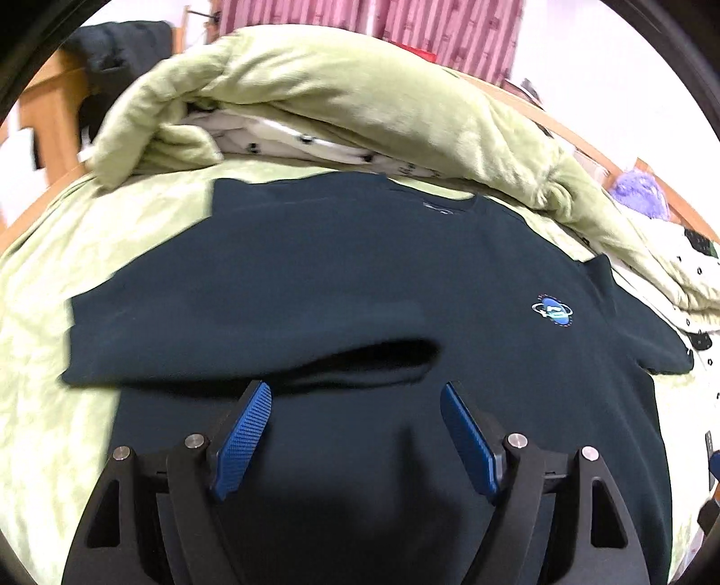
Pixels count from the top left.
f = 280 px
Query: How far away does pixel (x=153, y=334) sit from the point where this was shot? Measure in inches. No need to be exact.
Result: It's 6in away.
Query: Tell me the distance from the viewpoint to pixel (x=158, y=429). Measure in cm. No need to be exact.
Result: Depth: 12cm.
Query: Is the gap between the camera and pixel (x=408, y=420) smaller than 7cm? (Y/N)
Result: N
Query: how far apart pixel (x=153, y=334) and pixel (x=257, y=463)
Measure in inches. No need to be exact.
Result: 4in
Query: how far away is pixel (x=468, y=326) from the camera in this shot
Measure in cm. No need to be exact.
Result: The depth is 22cm.
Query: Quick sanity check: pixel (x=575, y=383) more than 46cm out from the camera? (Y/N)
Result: N
